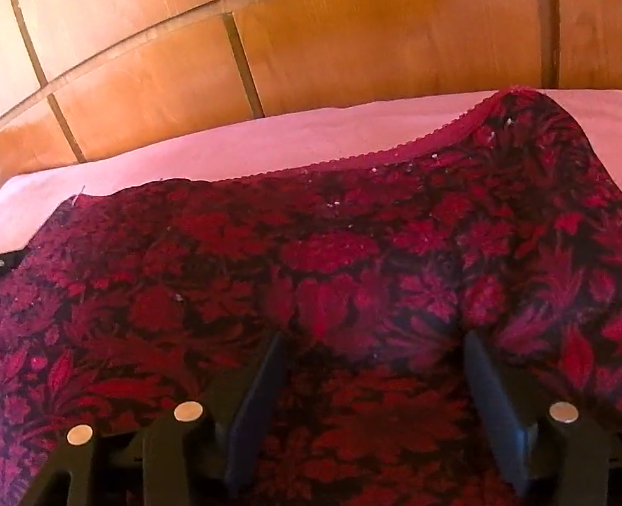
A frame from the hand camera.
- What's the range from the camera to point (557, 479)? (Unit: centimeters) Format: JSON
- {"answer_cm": 5.2}
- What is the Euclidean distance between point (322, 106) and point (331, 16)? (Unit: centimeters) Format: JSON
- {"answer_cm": 12.4}
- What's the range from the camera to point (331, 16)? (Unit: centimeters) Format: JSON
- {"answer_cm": 40.1}
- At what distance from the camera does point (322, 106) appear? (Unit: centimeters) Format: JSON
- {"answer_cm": 48.9}
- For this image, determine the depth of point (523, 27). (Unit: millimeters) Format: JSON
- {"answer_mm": 349}
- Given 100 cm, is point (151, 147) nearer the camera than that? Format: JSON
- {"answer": true}
